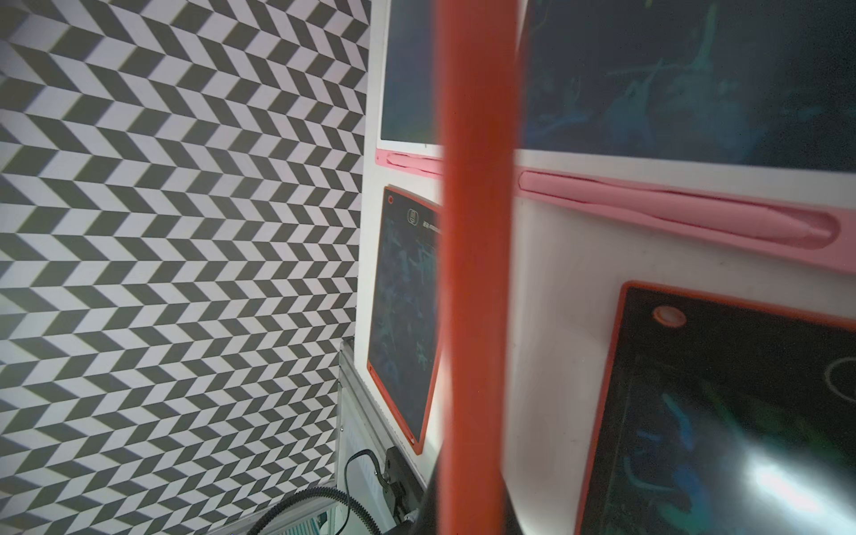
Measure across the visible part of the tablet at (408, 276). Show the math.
Real size: about 21.4 cm
Edges: (398, 424), (415, 195)
Apparent size = sqrt((415 - 398)^2 + (424 - 195)^2) = 230 px
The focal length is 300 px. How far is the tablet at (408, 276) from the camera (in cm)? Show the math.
Depth = focal length * real size / apparent size = 300 * 21.4 / 230 = 27.9 cm
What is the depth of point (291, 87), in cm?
35.4
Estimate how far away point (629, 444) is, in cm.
13.3
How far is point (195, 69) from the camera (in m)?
0.303
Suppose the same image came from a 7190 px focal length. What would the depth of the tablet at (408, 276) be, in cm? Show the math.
Depth = focal length * real size / apparent size = 7190 * 21.4 / 230 = 669.0 cm
